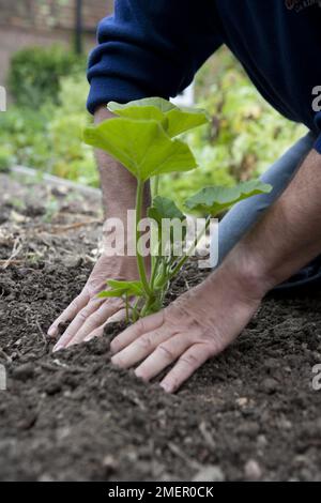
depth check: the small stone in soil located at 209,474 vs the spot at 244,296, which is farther The spot at 244,296 is the more distant one.
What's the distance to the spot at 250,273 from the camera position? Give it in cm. 116.4 centimetres.
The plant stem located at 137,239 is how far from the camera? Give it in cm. About 116.6 centimetres from the camera.
